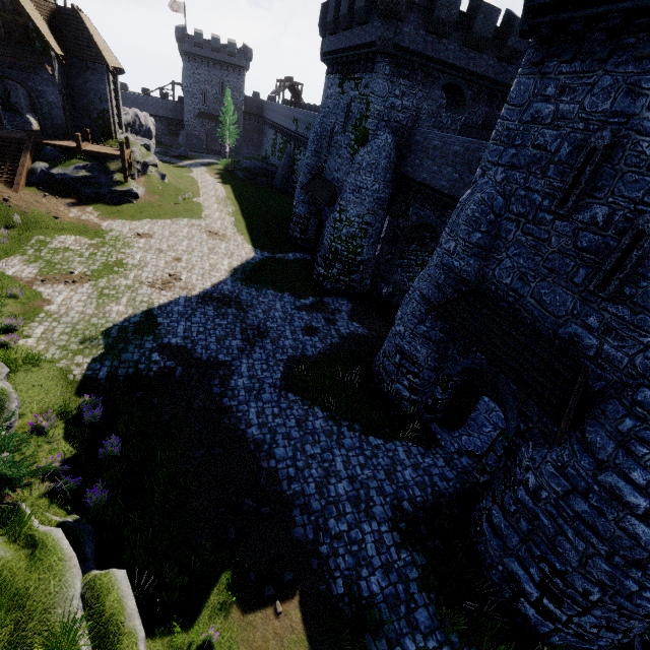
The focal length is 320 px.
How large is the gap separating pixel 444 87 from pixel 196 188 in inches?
1107

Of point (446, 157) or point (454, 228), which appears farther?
point (446, 157)

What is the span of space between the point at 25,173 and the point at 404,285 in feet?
94.1

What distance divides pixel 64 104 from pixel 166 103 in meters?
38.0

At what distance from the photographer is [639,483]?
23.0 feet

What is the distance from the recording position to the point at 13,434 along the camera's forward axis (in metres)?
7.93

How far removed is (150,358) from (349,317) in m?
11.8

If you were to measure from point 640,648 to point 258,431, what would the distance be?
520 inches

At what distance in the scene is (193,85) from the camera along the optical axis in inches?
2164

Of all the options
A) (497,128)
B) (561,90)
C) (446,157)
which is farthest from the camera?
(446,157)

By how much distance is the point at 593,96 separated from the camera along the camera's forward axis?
845cm

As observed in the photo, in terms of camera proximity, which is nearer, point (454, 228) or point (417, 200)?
point (454, 228)

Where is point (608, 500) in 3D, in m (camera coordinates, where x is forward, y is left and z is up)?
(7.48, -6.53, -4.03)

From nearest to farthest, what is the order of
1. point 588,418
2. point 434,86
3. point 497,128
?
1. point 588,418
2. point 497,128
3. point 434,86

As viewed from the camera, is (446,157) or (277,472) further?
(446,157)

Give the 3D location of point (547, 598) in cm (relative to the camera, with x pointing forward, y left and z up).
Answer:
(869, -596, -732)

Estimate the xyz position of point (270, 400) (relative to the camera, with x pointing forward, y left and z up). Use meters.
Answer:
(13.88, 2.32, -3.23)

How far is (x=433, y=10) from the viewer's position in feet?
54.1

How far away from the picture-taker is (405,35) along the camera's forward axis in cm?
1698

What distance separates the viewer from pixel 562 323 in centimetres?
927

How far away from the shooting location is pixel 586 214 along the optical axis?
8648 mm

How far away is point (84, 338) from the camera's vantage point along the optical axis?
46.6 ft

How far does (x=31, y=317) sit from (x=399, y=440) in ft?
56.1
